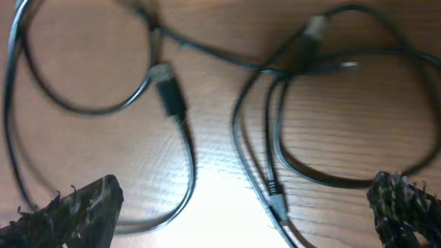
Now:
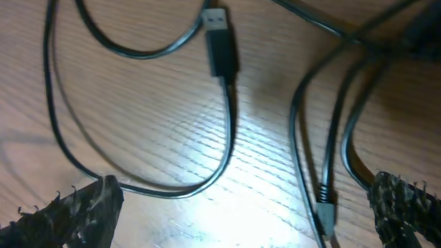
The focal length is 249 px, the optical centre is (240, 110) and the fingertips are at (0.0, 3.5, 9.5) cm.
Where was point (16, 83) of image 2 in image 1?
out of view
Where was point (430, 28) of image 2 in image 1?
[307, 56]
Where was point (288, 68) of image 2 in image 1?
[224, 99]
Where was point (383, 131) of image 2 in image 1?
[303, 129]
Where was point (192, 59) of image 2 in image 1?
[148, 107]
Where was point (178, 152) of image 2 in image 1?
[150, 187]
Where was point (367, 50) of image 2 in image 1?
[275, 75]
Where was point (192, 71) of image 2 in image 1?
[150, 116]
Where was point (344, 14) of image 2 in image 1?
[255, 53]
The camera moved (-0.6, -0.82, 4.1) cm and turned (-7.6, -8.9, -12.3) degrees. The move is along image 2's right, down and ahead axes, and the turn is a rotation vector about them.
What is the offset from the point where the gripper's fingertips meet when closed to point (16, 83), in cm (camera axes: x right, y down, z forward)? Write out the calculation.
Match in image 1: out of view, so can't triangulate
Depth by eye ≈ 22.3 cm
Right of the camera ≈ -20.4 cm
Down from the camera ≈ -2.5 cm
Offset = (right, down, depth) - fingertips = (-20.4, -2.5, 22.3) - (0.0, 3.5, 9.5) = (-20.4, -6.0, 12.8) cm
Would closing now pinch that exact spot? no
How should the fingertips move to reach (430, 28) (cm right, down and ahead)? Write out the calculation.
Match in image 1: (307, 56)
Lens distortion: small
With the camera's turn undone = (307, 56) rotated by (7.6, 8.9, 12.3) degrees = (369, 38)
Shift in x = 369 - 430 = -61 px
Pixels from centre = 369 - 240 = 129 px
Depth = (focal length * move right - pixels from centre * move ahead) / shift = (249 * (-0.6) - 129 * 4.1) / (-61) = (-149.4 - 528.9) / (-61) = -678.3 / (-61) = 11.1 cm
Right of the camera = (x - centre x) * depth / focal length = (430 - 240) * 11.1 / 249 = 8.5 cm
Down from the camera = (y - centre y) * depth / focal length = (28 - 110) * 11.1 / 249 = -3.7 cm
Offset = (right, down, depth) - fingertips = (8.5, -3.7, 11.1) - (0.0, 3.5, 9.5) = (8.5, -7.2, 1.6) cm
Would closing now pinch that exact spot? no
